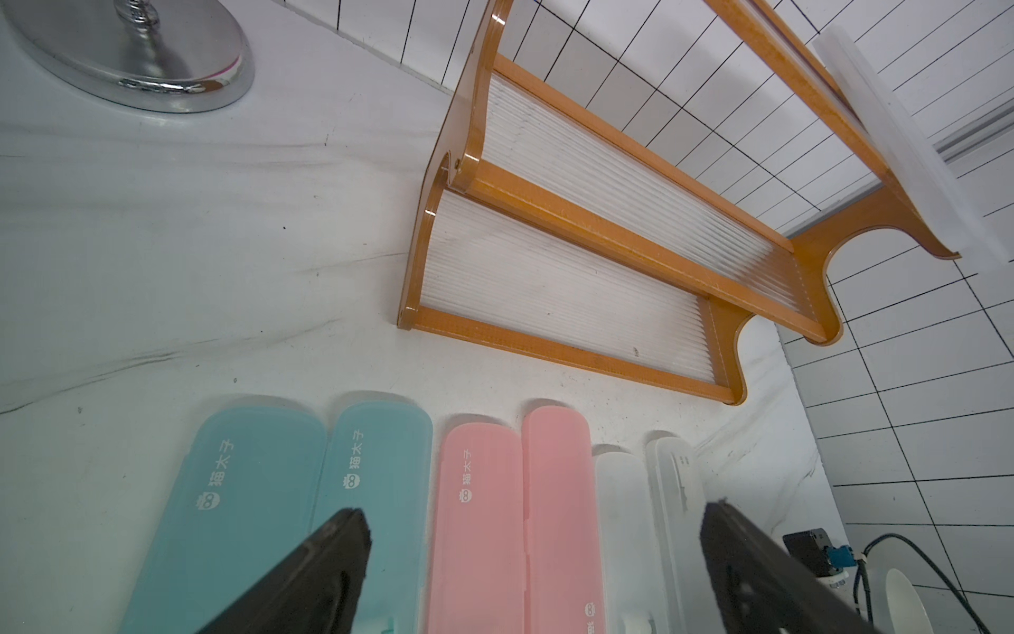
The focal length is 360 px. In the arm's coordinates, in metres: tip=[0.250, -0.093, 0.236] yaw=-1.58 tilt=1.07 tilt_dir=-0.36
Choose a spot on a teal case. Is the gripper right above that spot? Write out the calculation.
Teal case: at (375, 476)
Spot straight below the gripper: (362, 522)
Error right in the picture ~ 0.000 m
Error up in the picture ~ 0.028 m
Picture right, in the arm's axes = (cos(yaw), sin(yaw)) = (cos(-1.58), sin(-1.58)) = (-0.009, -1.000)
Picture up, in the arm's axes = (-sin(yaw), cos(yaw)) = (1.000, -0.009)
Move = error right * picture right + error up * picture up = 0.000 * (-0.009, -1.000) + 0.028 * (1.000, -0.009) = (0.028, 0.000) m
Goal = tip + move = (0.250, -0.093) + (0.028, 0.000) = (0.278, -0.093) m
Length of the move = sqrt(0.028**2 + 0.000**2) = 0.028 m
Lined up (within 0.02 m)? 0.028 >= 0.02, so no
